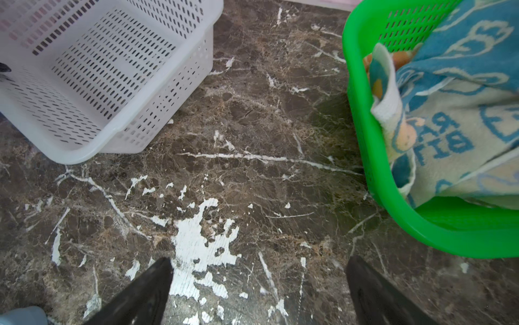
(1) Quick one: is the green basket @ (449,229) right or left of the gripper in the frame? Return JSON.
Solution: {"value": "right"}
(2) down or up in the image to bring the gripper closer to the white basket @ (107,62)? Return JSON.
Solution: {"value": "up"}
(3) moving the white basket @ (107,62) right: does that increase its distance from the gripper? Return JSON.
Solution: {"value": false}
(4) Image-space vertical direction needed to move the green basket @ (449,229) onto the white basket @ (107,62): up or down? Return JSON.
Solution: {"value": "up"}
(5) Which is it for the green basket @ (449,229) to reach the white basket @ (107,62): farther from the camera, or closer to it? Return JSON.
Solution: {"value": "farther"}
